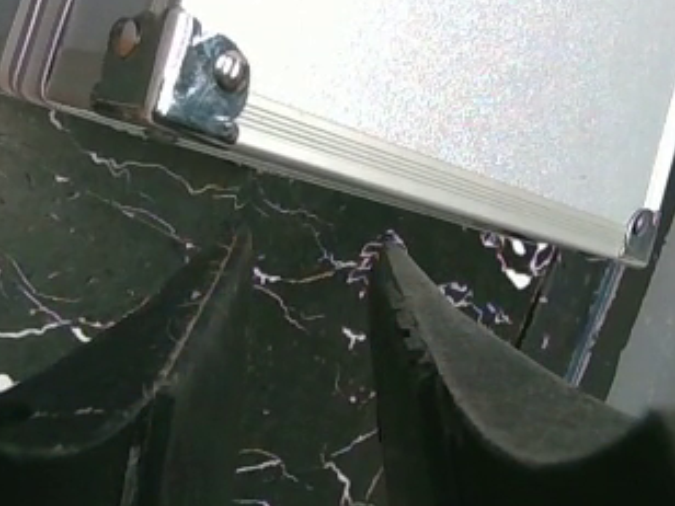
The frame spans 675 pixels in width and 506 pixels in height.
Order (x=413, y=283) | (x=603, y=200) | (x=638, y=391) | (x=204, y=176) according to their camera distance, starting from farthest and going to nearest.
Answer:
(x=638, y=391), (x=204, y=176), (x=603, y=200), (x=413, y=283)

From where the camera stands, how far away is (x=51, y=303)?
289mm

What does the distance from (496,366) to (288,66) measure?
0.064m

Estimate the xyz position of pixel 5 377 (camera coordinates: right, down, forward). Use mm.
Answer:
(-109, 40, 284)

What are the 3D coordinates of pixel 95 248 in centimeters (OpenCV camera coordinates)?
(-8.3, -0.2, 29.5)

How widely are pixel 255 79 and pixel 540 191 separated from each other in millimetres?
83

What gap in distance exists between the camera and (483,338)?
0.101 metres

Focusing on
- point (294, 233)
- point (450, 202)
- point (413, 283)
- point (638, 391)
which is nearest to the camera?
point (413, 283)

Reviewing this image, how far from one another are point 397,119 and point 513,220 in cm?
4.5

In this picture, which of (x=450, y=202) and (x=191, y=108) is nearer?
(x=191, y=108)

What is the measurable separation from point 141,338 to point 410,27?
0.264 ft

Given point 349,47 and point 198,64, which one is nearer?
point 198,64

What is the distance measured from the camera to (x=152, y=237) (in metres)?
0.310

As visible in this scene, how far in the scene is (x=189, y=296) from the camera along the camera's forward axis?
0.114 metres

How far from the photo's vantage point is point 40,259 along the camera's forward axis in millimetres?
282

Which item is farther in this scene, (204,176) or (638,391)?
(638,391)

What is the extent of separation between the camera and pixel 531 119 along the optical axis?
0.593 ft

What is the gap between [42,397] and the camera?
0.082 meters

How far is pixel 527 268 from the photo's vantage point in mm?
487

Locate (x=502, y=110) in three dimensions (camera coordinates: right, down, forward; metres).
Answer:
(0.034, -0.029, 0.174)

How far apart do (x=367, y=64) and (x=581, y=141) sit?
0.070m

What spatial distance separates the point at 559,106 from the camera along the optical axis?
0.186 metres
